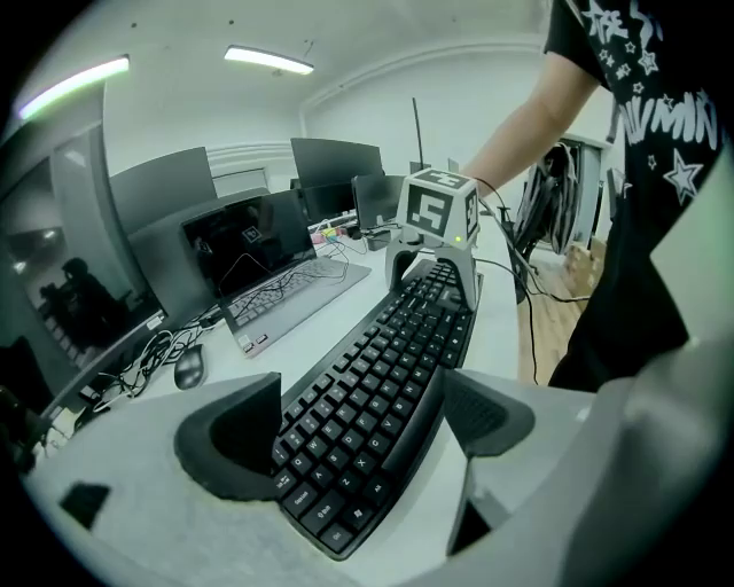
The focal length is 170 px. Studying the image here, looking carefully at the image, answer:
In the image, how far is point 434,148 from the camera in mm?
2018

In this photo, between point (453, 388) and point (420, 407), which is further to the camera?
point (420, 407)

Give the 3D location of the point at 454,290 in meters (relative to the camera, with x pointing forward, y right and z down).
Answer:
(0.284, 0.152, -0.001)

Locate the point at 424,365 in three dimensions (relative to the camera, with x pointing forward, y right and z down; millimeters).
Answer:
(174, 61, 80)

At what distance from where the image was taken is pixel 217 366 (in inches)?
8.33

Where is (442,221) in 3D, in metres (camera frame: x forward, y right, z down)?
(0.172, 0.080, -0.075)

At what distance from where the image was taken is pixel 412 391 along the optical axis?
15.2 centimetres

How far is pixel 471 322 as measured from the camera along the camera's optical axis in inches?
8.69

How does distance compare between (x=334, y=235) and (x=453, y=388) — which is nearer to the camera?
(x=453, y=388)

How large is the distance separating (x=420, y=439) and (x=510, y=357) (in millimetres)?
156

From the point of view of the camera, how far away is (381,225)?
87.3cm

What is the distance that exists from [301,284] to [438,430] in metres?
0.37

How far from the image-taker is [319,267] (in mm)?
457

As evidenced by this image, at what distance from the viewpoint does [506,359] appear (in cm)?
17.4

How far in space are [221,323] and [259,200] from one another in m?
0.31

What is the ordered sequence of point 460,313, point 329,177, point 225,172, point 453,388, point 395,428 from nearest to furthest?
point 453,388, point 395,428, point 460,313, point 329,177, point 225,172

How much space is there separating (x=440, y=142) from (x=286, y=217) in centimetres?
277.2

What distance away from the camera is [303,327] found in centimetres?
27.6

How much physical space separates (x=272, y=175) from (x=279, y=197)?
3.40 m

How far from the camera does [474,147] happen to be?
1.76m

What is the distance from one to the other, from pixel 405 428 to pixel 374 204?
0.86 m

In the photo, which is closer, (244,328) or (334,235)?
(244,328)

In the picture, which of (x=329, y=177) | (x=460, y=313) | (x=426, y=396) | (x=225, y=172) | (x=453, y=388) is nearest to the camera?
(x=453, y=388)
